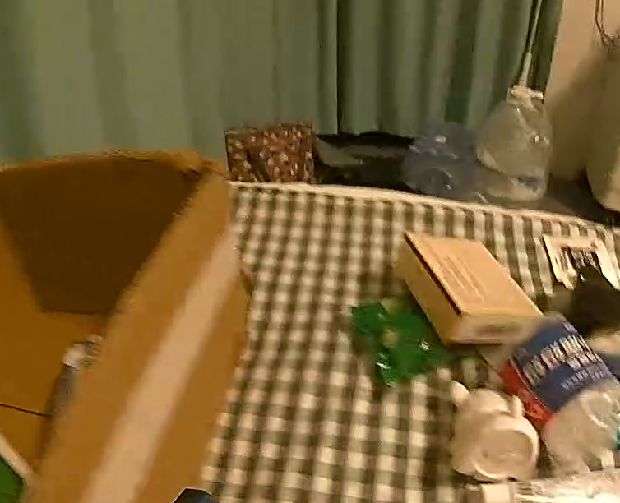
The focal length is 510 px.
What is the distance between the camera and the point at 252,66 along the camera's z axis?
1446 millimetres

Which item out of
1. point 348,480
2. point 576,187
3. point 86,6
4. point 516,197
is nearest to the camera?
point 348,480

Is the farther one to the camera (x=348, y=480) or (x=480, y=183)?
(x=480, y=183)

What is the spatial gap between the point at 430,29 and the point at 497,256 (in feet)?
5.249

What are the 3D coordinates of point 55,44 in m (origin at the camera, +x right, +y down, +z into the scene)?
(-0.425, -0.345, 0.697)

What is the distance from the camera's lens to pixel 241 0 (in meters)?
1.261

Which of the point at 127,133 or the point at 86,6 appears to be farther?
the point at 127,133

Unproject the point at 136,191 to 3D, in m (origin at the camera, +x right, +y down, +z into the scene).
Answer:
(-0.100, -0.037, 0.279)

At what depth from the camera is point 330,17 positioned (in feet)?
5.689

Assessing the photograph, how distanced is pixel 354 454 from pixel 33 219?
265 mm

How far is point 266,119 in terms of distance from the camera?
161.8cm

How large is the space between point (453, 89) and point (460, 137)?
0.367 metres

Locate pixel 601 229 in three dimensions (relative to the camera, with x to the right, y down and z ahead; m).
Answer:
(0.265, -0.029, 0.413)

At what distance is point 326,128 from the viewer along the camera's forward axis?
1.979 m

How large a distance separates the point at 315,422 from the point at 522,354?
130 millimetres

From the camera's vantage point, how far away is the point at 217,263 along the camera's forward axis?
10.34 inches

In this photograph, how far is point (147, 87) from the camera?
3.090 ft

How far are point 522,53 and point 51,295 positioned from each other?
175.9 centimetres

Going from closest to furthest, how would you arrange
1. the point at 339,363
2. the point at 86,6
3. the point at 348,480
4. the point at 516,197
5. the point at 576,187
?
the point at 348,480 → the point at 339,363 → the point at 86,6 → the point at 516,197 → the point at 576,187

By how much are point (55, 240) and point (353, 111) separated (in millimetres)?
1791

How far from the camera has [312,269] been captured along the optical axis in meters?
0.406

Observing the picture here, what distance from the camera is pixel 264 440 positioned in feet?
0.945

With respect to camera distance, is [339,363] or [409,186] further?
[409,186]
